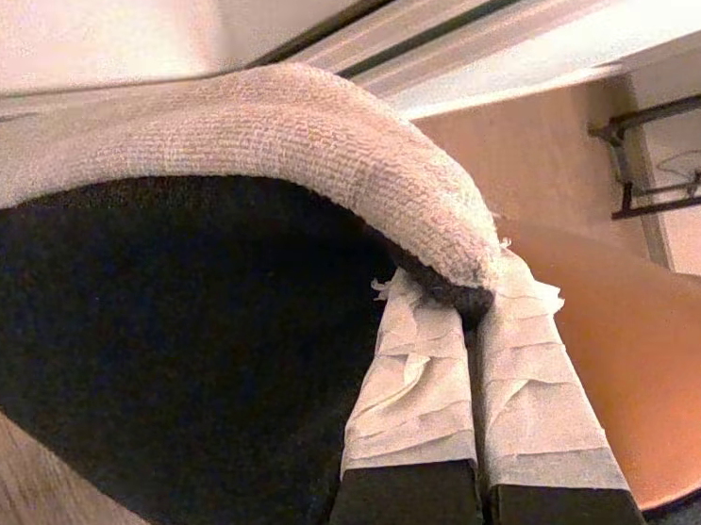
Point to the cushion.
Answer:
[191,163]

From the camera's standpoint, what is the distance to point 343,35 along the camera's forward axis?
56.9cm

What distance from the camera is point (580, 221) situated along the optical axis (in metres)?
1.712

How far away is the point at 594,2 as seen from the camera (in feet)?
1.424

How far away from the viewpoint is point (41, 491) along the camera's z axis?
1.887ft
